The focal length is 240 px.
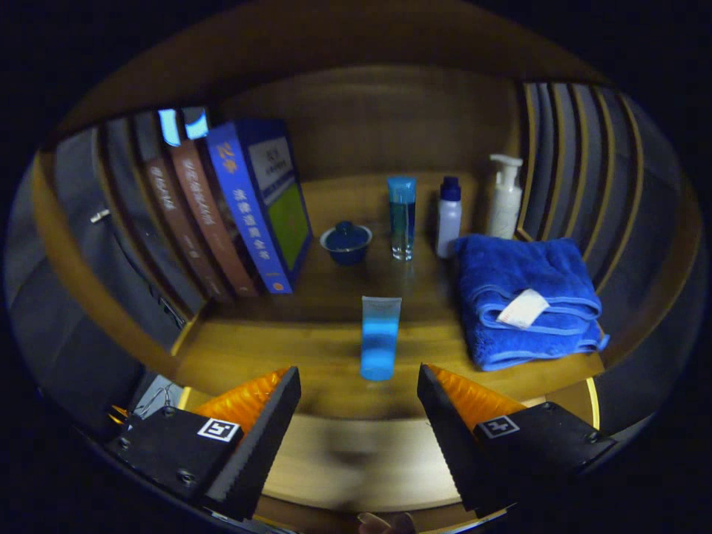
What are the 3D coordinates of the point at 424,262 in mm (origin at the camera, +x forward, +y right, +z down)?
(359, 104, -8)

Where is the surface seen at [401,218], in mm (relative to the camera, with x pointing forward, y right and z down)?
(325, 63, -77)

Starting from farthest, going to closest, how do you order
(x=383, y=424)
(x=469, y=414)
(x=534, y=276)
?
(x=534, y=276) > (x=383, y=424) > (x=469, y=414)

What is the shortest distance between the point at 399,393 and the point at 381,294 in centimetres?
15.2

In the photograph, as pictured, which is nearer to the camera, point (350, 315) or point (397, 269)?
point (350, 315)

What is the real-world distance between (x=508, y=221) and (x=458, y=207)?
0.086 meters

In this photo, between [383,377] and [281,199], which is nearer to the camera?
[383,377]

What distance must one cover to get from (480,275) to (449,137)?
0.275m

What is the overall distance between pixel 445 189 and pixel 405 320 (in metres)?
0.206

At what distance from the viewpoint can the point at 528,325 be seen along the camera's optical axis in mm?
169

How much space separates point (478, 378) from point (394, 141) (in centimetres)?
38.8

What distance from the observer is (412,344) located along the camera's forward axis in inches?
9.64

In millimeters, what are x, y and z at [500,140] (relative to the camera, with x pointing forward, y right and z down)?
(306, 246, -253)

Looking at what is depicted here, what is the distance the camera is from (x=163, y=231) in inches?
9.25

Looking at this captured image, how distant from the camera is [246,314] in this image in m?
0.311

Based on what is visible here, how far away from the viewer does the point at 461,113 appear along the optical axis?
0.288m

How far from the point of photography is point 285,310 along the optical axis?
0.312m

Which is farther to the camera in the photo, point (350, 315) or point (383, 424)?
point (350, 315)

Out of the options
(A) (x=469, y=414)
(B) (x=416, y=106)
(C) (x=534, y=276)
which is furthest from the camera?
(B) (x=416, y=106)

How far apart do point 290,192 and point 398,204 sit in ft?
0.539

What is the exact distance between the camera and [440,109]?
0.289 metres

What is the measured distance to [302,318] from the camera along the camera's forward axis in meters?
0.297

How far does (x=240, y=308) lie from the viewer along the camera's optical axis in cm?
32.2
